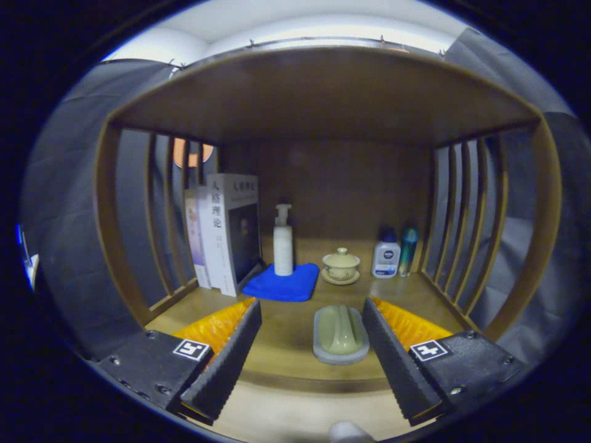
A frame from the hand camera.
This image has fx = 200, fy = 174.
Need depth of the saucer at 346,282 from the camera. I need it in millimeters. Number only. 404
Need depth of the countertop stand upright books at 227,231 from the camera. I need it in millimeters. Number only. 348
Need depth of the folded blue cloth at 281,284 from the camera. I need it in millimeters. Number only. 396
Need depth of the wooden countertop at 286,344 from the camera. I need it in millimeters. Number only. 234
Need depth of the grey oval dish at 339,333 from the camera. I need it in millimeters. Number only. 201
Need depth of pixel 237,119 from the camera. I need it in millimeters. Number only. 286
